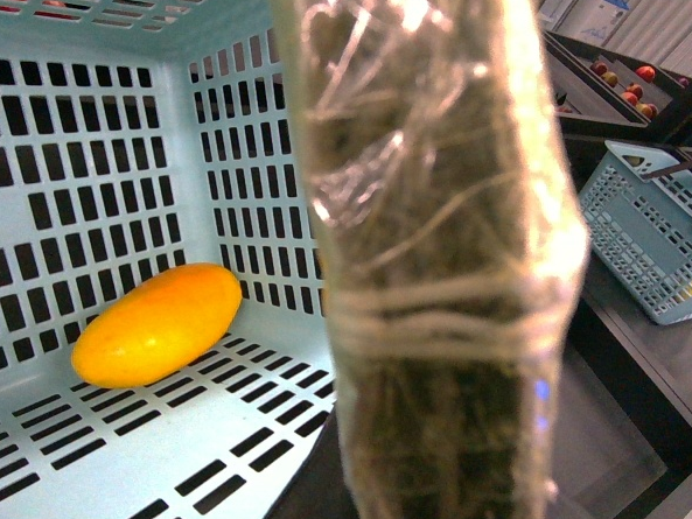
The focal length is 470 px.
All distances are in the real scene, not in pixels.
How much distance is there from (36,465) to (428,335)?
248mm

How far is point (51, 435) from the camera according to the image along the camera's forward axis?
0.802 ft

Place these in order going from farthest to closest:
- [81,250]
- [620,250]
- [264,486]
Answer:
1. [620,250]
2. [81,250]
3. [264,486]

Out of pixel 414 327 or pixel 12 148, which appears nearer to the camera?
pixel 414 327

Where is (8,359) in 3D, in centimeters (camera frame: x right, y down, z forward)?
(-19.7, 5.9, 27.0)

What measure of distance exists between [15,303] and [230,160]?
15.3 centimetres

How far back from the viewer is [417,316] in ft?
0.200

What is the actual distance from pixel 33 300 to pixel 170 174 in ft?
0.388

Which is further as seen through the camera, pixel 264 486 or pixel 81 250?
pixel 81 250

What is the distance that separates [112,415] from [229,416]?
0.216ft

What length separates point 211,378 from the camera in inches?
11.42

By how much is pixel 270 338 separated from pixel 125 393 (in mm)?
96

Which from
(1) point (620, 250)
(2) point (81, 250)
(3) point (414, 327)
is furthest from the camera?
(1) point (620, 250)

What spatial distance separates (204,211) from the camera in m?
0.340

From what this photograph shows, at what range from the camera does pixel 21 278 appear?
26.9 centimetres

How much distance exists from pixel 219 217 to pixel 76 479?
0.184 meters

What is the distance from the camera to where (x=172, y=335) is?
0.287 m

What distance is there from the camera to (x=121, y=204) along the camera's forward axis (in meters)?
0.309

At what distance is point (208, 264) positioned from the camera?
13.36 inches

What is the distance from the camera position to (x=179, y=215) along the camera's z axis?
32.6 cm

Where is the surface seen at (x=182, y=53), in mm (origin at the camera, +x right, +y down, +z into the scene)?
(-105, -132, 297)

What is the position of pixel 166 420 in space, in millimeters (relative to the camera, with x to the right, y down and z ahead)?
(-98, 88, 254)

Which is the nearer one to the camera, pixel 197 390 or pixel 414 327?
pixel 414 327
